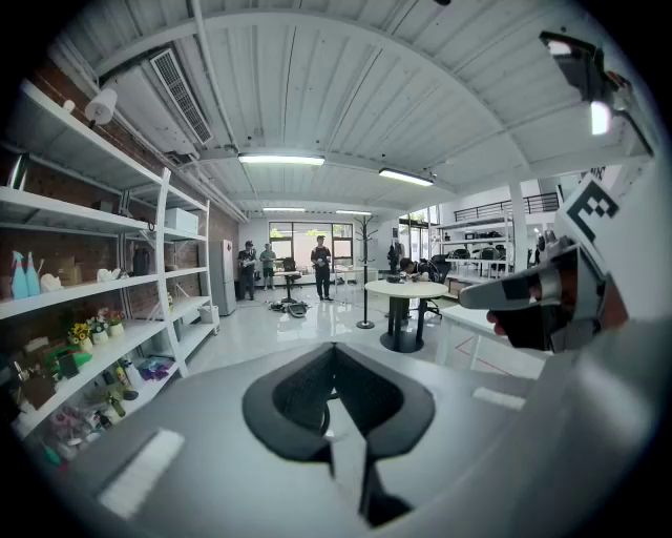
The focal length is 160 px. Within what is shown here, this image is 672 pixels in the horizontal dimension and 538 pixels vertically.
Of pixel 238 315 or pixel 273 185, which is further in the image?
pixel 273 185

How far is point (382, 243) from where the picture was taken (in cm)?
617.0

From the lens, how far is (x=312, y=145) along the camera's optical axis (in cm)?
210.1

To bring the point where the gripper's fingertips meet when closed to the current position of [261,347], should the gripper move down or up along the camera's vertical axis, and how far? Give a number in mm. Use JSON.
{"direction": "down", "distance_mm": 910}

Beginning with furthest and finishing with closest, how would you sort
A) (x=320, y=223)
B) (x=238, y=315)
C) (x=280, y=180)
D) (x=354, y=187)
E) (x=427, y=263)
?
1. (x=320, y=223)
2. (x=354, y=187)
3. (x=280, y=180)
4. (x=238, y=315)
5. (x=427, y=263)

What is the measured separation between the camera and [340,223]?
5.823 m

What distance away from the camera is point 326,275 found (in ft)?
12.714

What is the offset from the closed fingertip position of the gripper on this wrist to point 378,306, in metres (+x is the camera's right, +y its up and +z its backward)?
(0.929, -0.726, -3.190)

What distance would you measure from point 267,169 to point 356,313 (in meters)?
3.316

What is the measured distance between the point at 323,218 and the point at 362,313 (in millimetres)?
3887

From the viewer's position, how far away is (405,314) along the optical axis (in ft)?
7.610

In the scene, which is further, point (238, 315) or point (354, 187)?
point (354, 187)

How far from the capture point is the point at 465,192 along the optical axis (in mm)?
3046

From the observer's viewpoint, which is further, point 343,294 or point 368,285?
point 343,294

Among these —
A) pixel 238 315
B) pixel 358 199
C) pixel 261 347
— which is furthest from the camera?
pixel 358 199

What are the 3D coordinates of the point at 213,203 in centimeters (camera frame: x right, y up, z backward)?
(-288.4, 159.3, -309.1)

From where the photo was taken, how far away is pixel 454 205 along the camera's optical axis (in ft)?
21.945

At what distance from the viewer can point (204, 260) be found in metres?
2.475

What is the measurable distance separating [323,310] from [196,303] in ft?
7.230

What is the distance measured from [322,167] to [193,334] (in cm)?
347.3

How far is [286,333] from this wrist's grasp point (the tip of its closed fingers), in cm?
233.3

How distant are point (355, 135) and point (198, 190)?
298.7 centimetres

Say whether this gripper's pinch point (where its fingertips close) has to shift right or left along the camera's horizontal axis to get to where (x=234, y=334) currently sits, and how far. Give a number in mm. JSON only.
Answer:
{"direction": "left", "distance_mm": 1480}

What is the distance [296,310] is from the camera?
9.791 ft

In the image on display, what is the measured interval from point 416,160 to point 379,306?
9.758 ft

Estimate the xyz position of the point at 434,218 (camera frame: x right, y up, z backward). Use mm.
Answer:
(4533, 2380, -6393)

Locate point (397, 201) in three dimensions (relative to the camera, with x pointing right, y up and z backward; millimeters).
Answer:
(1957, 2158, -4564)
